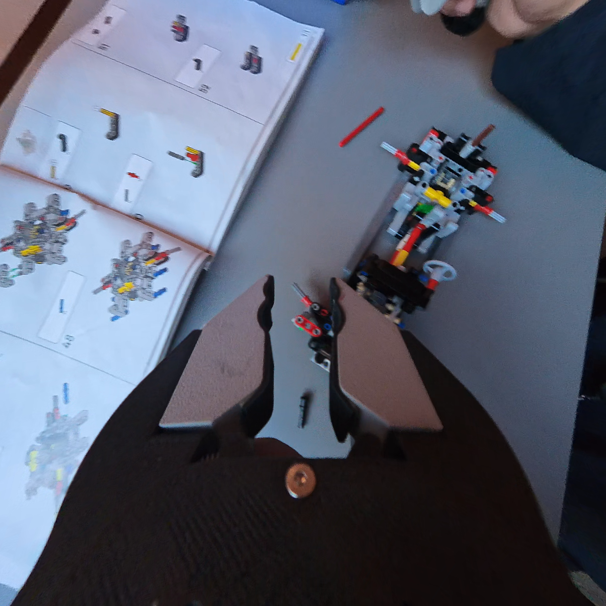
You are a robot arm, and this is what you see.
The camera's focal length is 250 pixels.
Point <146, 314> has a depth from the camera of 19.3 cm.
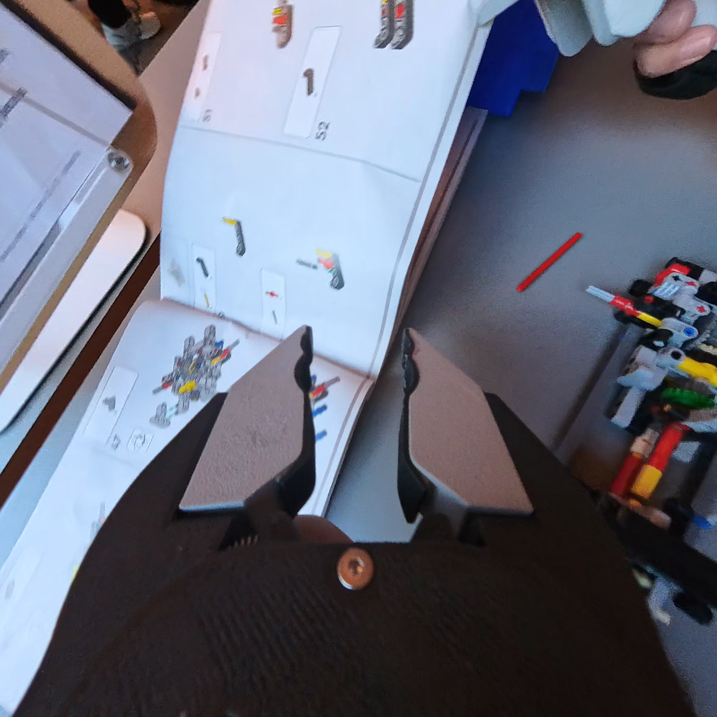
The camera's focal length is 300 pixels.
Point <2, 368> has a depth from the camera of 17.4 cm.
